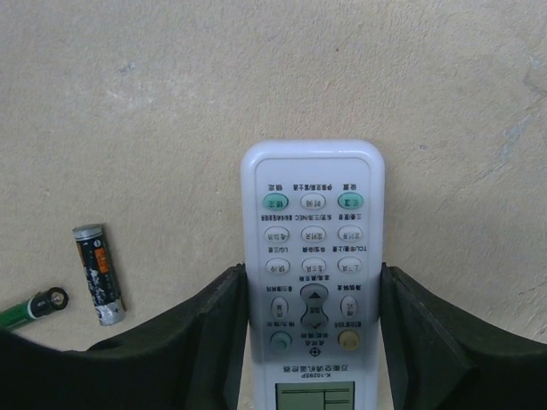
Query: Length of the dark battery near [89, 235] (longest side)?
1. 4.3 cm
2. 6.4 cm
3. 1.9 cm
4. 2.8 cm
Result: 1
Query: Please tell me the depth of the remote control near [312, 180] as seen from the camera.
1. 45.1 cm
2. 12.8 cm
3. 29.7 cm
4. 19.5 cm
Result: 2
